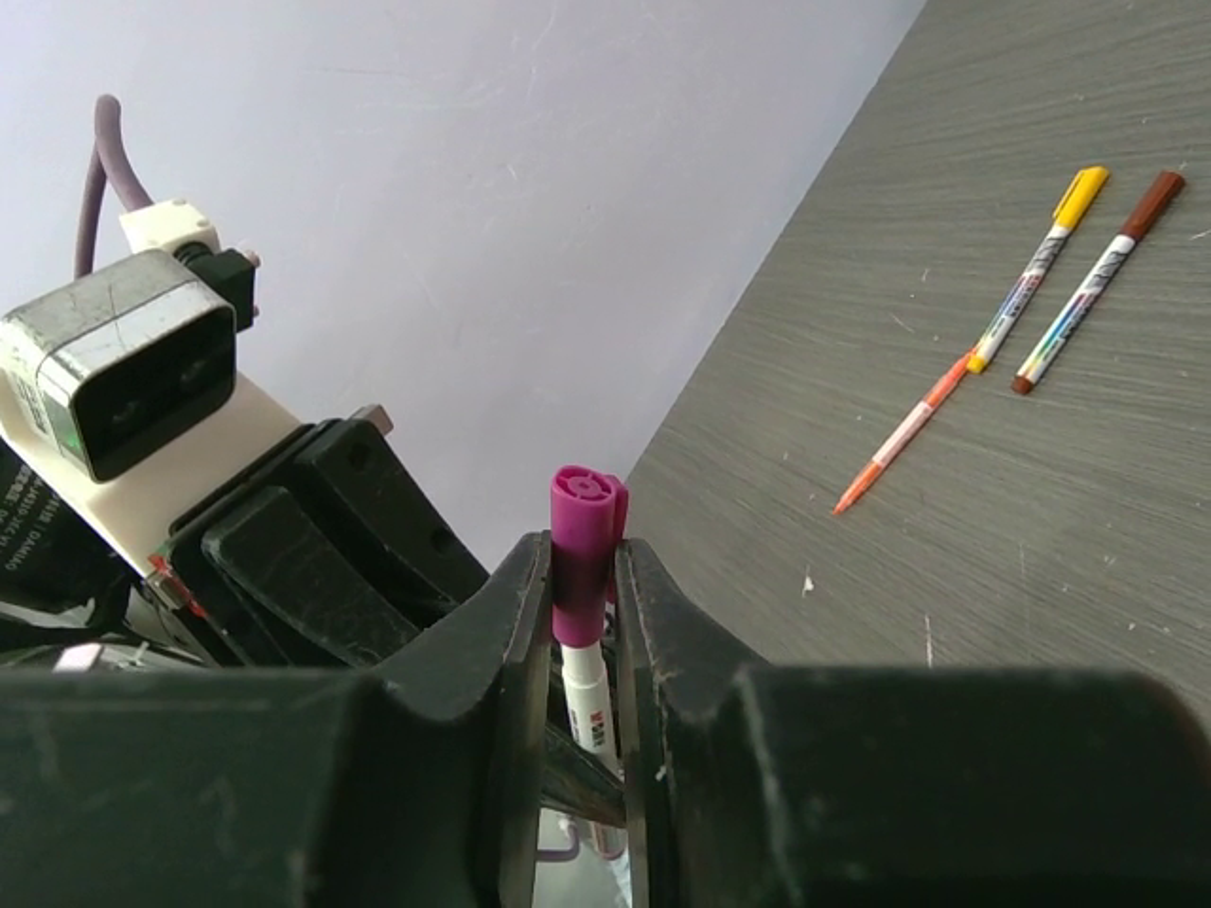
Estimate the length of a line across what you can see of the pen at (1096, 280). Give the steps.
Physical size ≈ 13.9 cm
Endpoints: (1014, 390), (1176, 174)
Size in pixels = √((1176 - 1014)² + (390 - 174)²) = 270 px
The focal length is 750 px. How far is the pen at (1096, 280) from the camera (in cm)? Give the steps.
Depth = focal length · physical size / size in pixels = 750 · 13.9 / 270 = 38.6 cm
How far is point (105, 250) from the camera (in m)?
0.65
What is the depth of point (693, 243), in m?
0.80
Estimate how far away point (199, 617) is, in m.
0.19
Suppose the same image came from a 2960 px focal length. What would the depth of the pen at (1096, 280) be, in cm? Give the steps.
Depth = focal length · physical size / size in pixels = 2960 · 13.9 / 270 = 152.4 cm
